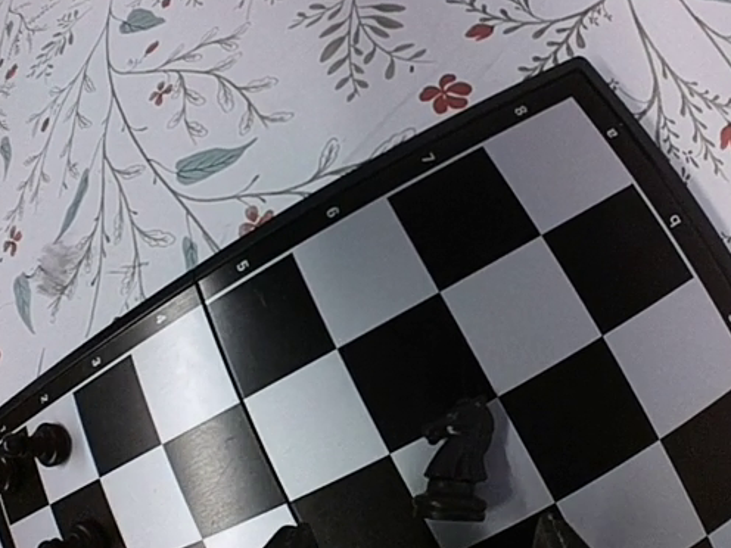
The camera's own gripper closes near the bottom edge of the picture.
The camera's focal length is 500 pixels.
### What translation, sideways and vertical only, points the jaws at the black pawn at x=86, y=544, in mm? A rough figure will do.
Move the gripper 108 mm left and 41 mm down.

### The chessboard at x=522, y=260 sideways from the fingers: how far, in mm? A rough figure will do.
28 mm right.

### The chessboard at x=522, y=260 relative to the end effector axis, up/down, as seen from the wrist camera, in mm? A rough figure will do.
The chessboard at x=522, y=260 is 38 mm up.

### Along the gripper's pointing direction, how far is the fingertip plane from the black pawn at x=86, y=544, in mm? A rough figure will do.
Looks like 16 mm.

### If the gripper moves 80 mm in the direction it points, is it still short of the chessboard at x=522, y=260, or not?
no

